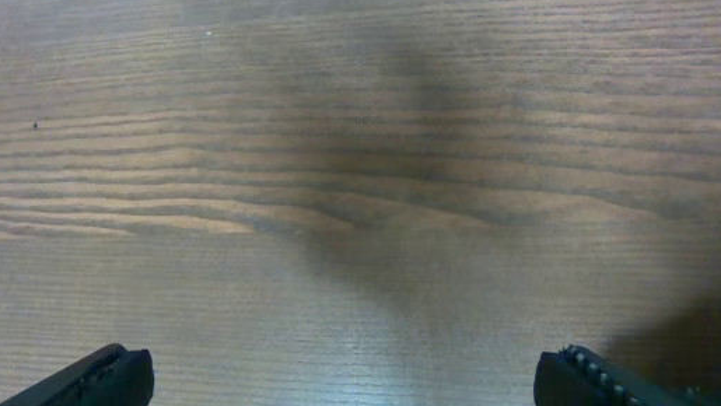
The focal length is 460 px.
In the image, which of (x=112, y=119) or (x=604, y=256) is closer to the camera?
(x=604, y=256)

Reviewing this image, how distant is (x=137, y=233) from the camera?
27.1 centimetres

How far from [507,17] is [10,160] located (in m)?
0.333

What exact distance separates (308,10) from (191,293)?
7.55 inches

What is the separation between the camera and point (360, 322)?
0.244 m

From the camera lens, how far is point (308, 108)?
0.913 ft

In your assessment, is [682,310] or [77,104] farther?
[77,104]

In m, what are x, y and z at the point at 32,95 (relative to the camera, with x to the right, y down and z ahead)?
(-0.226, -0.074, 0.305)

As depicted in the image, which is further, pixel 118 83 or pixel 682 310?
pixel 118 83

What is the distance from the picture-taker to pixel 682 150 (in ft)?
0.812

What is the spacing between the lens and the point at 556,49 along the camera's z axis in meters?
0.270

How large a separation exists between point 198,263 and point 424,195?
137 millimetres

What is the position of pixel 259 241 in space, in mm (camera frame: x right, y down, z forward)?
(-58, 22, 261)

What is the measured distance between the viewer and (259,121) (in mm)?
280

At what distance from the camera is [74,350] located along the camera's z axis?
0.846 feet

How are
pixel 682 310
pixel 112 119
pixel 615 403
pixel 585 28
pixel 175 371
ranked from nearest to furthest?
pixel 615 403
pixel 682 310
pixel 175 371
pixel 585 28
pixel 112 119

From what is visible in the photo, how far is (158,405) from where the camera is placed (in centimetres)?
24.5

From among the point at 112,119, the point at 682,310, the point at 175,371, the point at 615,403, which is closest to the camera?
the point at 615,403

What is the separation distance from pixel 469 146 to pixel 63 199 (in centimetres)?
25.4

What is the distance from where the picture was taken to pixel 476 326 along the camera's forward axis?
0.237 meters

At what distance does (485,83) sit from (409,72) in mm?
45

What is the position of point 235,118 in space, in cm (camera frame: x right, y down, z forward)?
(-7.8, -5.3, 28.3)

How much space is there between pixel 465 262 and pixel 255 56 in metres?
0.183
